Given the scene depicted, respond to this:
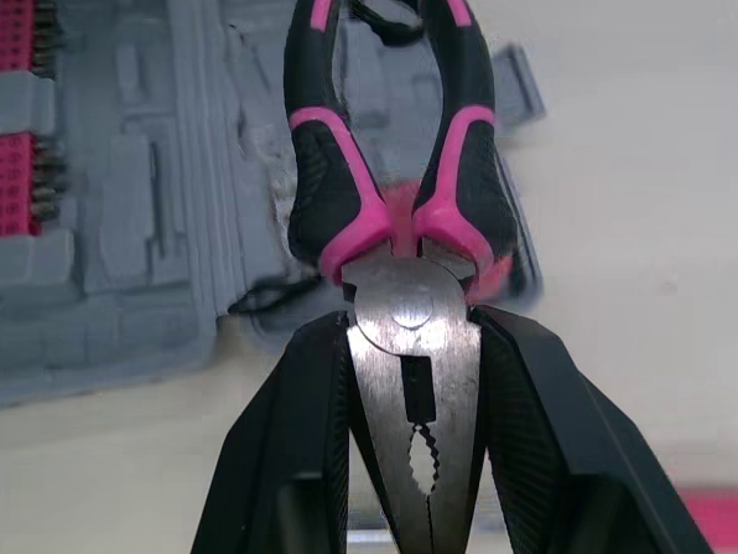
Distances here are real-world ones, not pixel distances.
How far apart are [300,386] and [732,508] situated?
0.211m

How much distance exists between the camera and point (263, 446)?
63 mm

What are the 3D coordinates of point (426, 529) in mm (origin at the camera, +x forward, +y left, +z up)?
(80, -10, -42)

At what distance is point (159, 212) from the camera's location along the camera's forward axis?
20.6 centimetres

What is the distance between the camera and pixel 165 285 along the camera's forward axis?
0.197 metres

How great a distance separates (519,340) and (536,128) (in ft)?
0.683

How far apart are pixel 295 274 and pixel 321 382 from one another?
0.438ft

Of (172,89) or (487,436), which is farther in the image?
(172,89)

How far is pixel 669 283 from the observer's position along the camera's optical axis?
0.763ft

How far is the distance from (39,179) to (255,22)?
5.01 inches

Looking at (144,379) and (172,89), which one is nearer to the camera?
(144,379)

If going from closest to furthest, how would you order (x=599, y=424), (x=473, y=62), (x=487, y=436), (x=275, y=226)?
(x=599, y=424) < (x=487, y=436) < (x=473, y=62) < (x=275, y=226)

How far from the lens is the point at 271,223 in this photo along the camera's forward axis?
20.9 cm

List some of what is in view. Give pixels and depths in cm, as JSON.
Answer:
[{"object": "pliers", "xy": [412, 311], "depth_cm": 8.5}]

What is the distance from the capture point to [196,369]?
193mm

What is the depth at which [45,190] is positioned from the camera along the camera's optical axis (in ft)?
0.656

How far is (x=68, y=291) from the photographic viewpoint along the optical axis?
190mm

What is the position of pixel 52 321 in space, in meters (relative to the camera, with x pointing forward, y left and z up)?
(0.189, 0.125, -0.018)
